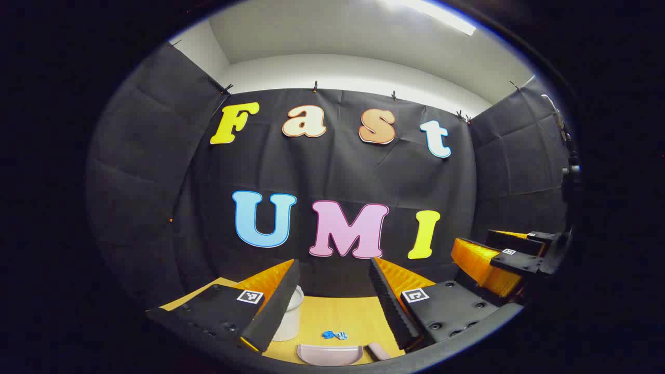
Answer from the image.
1. Give the depth of point (x=368, y=183) relative to the camera. I need it in cm.
64.9 cm
2. How far is point (x=332, y=183) away from point (x=414, y=217), in cm?
39.1 cm
3. What depth does the camera see point (x=263, y=234) at, in cm?
63.4 cm
